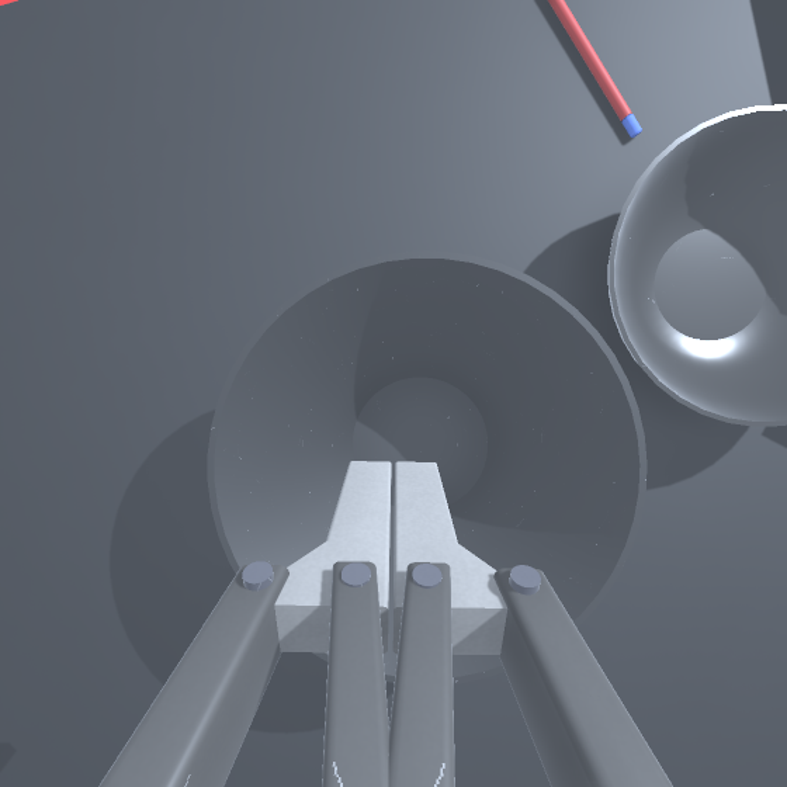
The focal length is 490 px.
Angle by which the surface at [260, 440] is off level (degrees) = 57
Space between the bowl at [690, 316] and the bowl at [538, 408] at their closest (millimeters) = 41
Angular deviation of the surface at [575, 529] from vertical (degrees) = 33
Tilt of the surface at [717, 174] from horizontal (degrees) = 47
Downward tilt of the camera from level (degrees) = 87
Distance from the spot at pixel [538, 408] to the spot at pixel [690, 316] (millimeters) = 140
